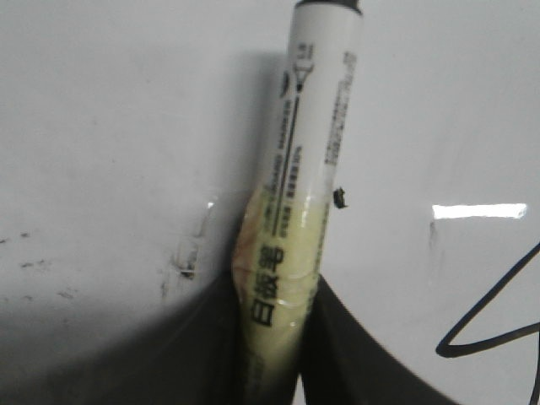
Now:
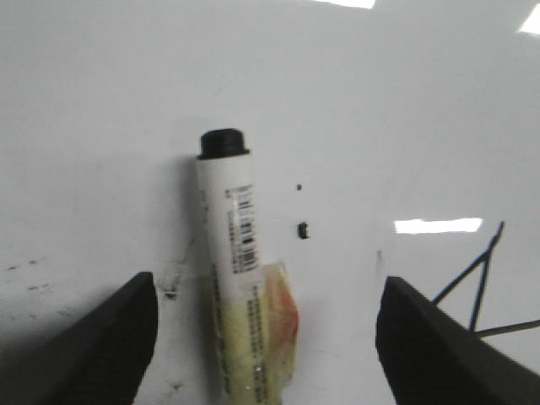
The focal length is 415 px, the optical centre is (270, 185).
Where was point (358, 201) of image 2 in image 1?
[406, 162]
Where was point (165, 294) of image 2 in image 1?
[181, 272]
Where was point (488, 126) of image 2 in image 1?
out of view
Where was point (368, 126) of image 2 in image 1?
[418, 71]
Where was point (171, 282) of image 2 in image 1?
[187, 258]
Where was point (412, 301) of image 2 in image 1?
on the gripper
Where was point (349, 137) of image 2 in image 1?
[395, 84]
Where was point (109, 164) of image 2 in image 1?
[109, 119]
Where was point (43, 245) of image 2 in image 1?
[37, 215]
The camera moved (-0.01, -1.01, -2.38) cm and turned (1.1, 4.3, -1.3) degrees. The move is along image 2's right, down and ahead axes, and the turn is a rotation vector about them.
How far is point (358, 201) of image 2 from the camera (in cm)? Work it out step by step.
In image 1: (406, 162)
Lens distortion: small
Corrected for the turn = (406, 162) rotated by (-1.1, -4.3, 1.3) degrees = (373, 173)
Parallax in y = 173 - 201 = -28 px
Pixels from centre = 173 - 185 = -12 px
Depth = (focal length · move down - pixels from centre · move ahead) / parallax = (415 · (-1.01) - (-12) · (-2.38)) / (-28) = (-419.15 - 28.56) / (-28) = -447.71 / (-28) = 16.0 cm
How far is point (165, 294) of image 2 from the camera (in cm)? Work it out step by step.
In image 1: (181, 272)
Lens distortion: small
Corrected for the turn = (181, 272) rotated by (-1.1, -4.3, 1.3) degrees = (145, 280)
Parallax in x = 145 - 165 = -20 px
Pixels from centre = 145 - 270 = -125 px
Depth = (focal length · move right - pixels from centre · move ahead) / parallax = (415 · (-0.01) - (-125) · (-2.38)) / (-20) = (-4.15 - 297.5) / (-20) = -301.65 / (-20) = 15.1 cm
